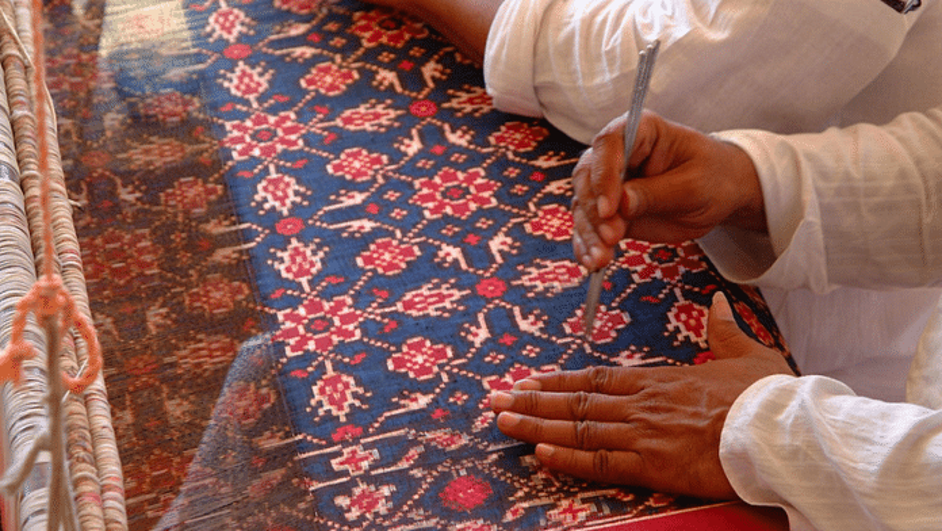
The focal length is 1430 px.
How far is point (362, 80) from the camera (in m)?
1.046
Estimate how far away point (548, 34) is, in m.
0.999
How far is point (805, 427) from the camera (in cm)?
77.7
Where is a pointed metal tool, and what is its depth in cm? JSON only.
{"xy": [631, 136], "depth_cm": 83.1}
